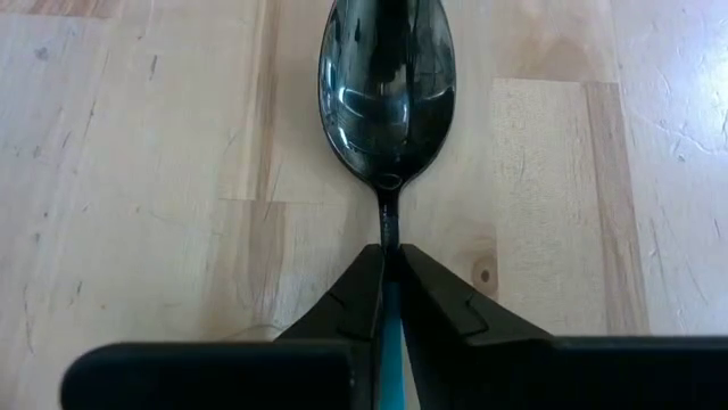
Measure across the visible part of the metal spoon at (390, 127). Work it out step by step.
Physical span ~ 3.5 cm
Edge pixels: (324, 127), (448, 127)
Span in the image = 448 - 324 = 124 px
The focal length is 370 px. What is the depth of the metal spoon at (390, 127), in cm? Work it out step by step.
Depth = focal length * physical span / span in the image = 370 * 3.5 / 124 = 10.4 cm
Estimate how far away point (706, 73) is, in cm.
11.4
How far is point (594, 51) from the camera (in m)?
0.116
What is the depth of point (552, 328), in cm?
9.9
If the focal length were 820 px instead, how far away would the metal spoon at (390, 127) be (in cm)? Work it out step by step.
Depth = focal length * physical span / span in the image = 820 * 3.5 / 124 = 23.1 cm
